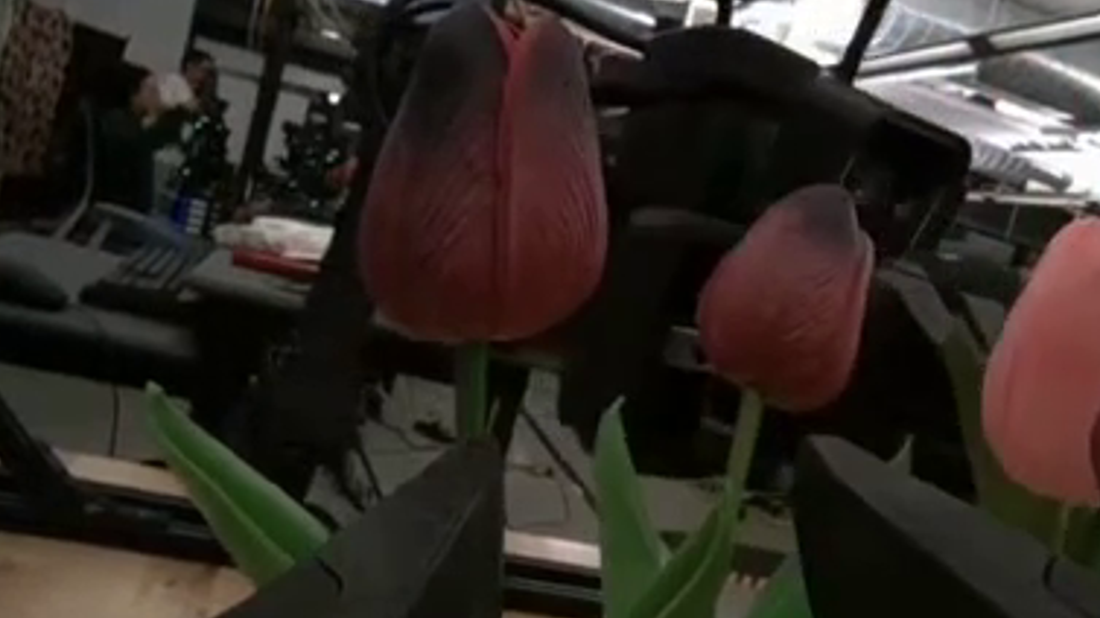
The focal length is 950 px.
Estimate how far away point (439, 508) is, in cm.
8.5
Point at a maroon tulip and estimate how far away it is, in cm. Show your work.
Pixel: (789, 284)
Endpoints: (710, 280), (865, 308)
Size in pixels = sqrt((865 - 710)^2 + (308 - 280)^2) = 158 px
Real size ≈ 3.5 cm
Distance from the camera = focal length * real size / size in pixels = 950 * 3.5 / 158 = 21.0 cm
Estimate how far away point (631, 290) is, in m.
0.23
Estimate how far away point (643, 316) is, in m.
0.24
